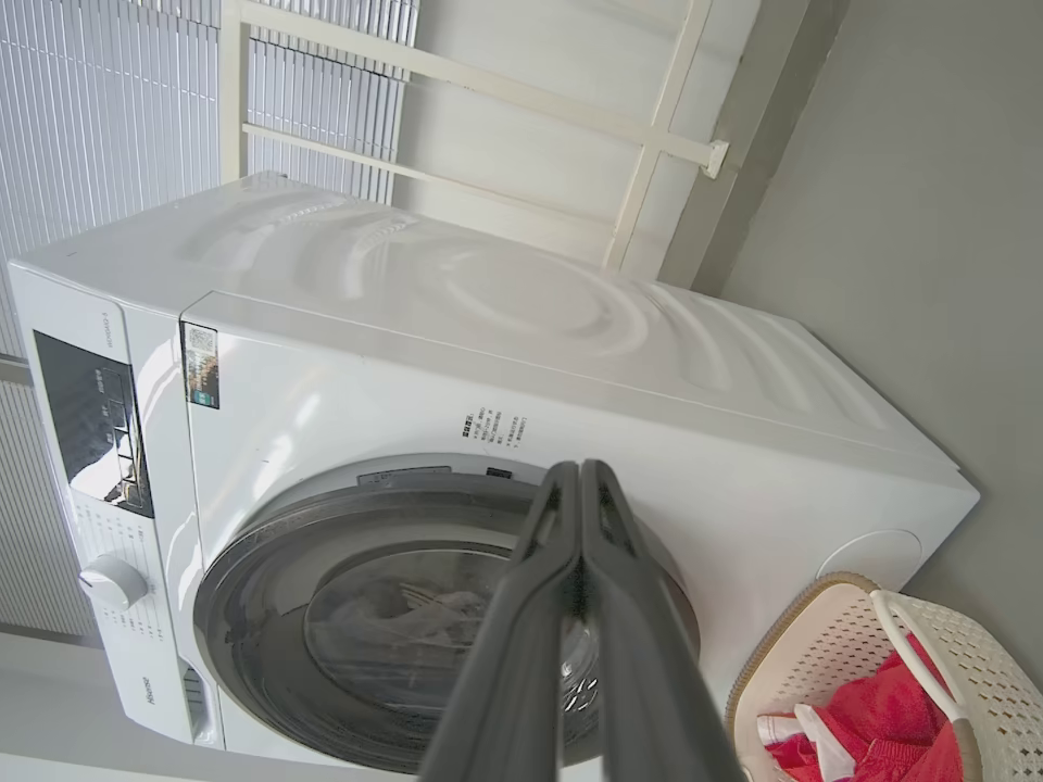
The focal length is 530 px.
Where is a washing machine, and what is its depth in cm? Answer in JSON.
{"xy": [329, 367], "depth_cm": 40.9}
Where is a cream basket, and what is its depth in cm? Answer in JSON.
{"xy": [846, 622], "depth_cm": 54.9}
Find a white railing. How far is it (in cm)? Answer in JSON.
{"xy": [233, 153], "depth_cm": 117.2}
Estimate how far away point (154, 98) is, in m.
1.192
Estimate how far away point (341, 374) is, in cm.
41.3
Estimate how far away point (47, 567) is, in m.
1.782
